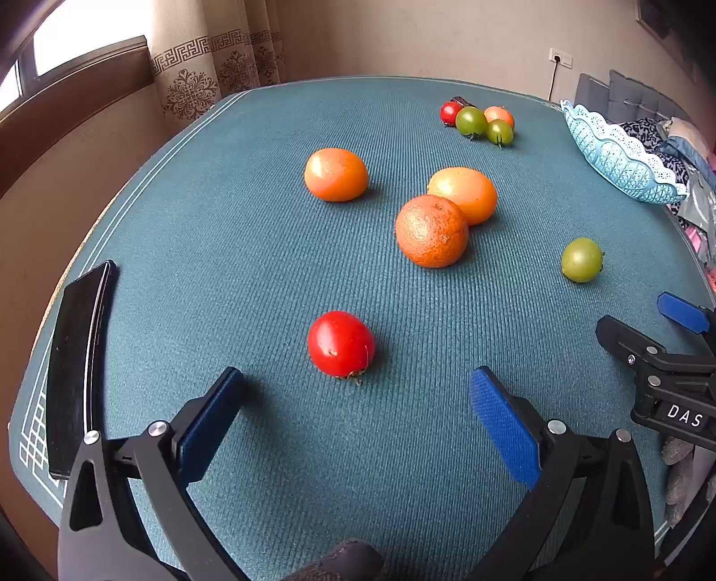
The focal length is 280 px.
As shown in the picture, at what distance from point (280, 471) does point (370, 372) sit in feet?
0.19

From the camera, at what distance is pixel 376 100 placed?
31.5 cm

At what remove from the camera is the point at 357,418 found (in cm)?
10.6

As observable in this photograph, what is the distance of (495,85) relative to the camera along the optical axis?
105.3 centimetres

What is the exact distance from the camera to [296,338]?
0.13 metres

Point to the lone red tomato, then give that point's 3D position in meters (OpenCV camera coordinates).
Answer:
[341, 343], at (-0.005, 0.018, 0.102)

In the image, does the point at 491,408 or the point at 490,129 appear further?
the point at 490,129

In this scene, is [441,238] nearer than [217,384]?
No

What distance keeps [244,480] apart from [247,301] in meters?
0.09

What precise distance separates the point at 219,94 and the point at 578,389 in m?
0.80

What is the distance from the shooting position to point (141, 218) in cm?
19.4

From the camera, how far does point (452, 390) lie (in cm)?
11.0

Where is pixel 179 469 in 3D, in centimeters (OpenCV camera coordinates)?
(-4.8, 4.8, 5.3)

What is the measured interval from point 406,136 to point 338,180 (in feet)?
0.44

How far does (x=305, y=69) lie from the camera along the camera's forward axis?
3.514 ft

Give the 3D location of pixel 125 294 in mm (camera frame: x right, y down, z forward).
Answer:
(-162, 0, 146)

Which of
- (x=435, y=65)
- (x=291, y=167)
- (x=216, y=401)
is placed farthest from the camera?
(x=435, y=65)

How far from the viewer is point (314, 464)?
95 millimetres
